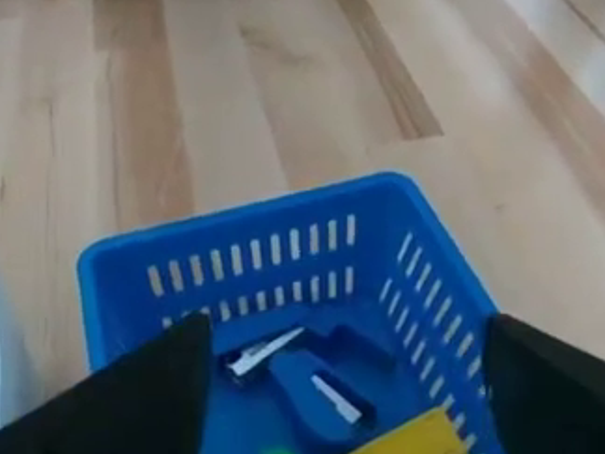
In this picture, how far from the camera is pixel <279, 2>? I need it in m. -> 0.39m
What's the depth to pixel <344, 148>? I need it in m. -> 0.30m
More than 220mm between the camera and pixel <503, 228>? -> yes
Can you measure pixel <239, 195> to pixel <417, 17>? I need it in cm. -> 19cm
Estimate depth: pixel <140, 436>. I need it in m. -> 0.07m
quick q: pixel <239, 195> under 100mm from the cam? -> no
